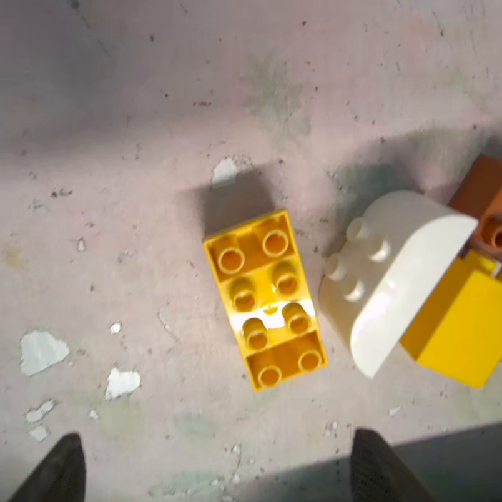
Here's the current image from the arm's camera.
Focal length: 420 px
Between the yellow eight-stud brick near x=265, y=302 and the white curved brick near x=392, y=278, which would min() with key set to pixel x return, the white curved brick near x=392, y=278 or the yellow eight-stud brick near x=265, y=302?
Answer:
the yellow eight-stud brick
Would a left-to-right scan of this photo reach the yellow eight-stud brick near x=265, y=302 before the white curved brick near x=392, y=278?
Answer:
yes
